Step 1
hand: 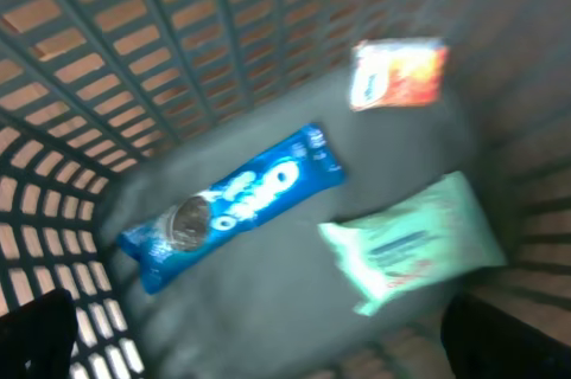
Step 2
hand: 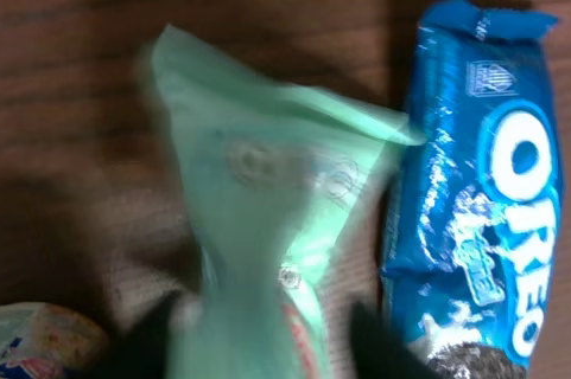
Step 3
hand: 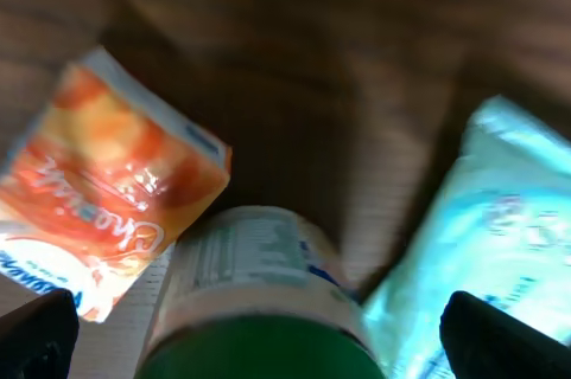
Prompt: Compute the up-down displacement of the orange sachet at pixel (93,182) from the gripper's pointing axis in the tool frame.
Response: Up by 2.3 cm.

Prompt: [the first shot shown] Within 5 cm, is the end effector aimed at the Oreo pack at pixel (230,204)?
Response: No.

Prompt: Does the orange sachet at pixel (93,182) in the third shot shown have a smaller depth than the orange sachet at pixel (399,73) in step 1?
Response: Yes.

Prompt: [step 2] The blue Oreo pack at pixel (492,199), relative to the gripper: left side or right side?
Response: Right.

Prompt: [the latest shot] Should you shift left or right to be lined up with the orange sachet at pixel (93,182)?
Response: Left.

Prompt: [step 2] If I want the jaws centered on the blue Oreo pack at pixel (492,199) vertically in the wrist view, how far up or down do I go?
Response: Up by 0.9 cm.

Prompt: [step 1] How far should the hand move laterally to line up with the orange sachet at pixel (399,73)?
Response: Right by 12.8 cm.

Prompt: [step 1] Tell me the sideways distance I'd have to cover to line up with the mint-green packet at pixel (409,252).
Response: Right by 12.7 cm.

